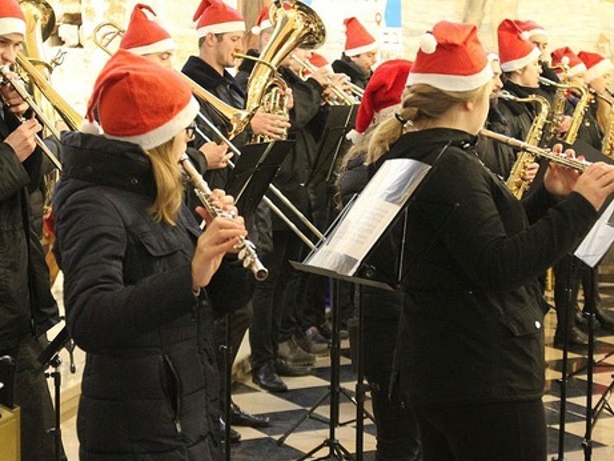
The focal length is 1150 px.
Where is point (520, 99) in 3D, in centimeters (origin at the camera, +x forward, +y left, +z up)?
(675, -125, 77)

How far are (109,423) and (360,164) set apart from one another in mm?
1765

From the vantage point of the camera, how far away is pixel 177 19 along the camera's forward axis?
949 centimetres

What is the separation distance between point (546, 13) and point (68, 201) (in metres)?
9.95

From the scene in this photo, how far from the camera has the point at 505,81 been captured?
7.28 meters

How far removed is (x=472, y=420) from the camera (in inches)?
114

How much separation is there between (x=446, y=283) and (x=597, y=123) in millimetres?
6225

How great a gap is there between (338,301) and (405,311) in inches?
89.7

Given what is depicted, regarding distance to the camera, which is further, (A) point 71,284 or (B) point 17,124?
(B) point 17,124

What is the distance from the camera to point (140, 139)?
8.91 ft

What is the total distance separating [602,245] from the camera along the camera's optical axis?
164 inches

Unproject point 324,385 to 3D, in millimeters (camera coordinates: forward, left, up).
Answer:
(6881, -103, -928)

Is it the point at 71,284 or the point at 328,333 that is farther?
the point at 328,333

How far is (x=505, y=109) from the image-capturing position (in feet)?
23.4

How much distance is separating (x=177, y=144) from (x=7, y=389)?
0.75 metres

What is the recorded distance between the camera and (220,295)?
2.90 meters

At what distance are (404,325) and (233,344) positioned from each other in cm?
270

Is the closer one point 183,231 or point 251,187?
point 183,231

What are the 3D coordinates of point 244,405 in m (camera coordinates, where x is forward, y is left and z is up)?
(6.35, 0.35, -0.97)

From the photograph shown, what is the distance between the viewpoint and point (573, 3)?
467 inches

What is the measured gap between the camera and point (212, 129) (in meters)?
5.01

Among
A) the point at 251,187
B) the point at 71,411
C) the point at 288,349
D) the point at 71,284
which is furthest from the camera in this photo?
the point at 288,349

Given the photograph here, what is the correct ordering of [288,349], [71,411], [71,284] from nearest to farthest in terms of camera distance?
[71,284] < [71,411] < [288,349]
